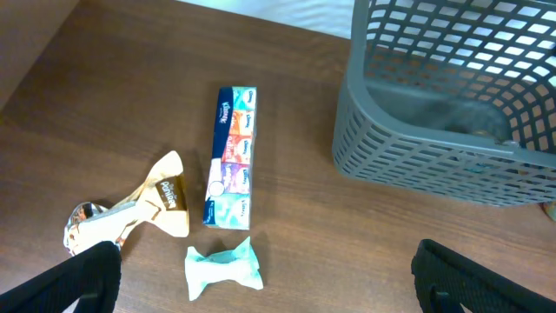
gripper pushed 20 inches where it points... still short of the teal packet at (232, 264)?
Nope.

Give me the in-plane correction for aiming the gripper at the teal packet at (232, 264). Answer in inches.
2.8 inches to the left and 10.5 inches down.

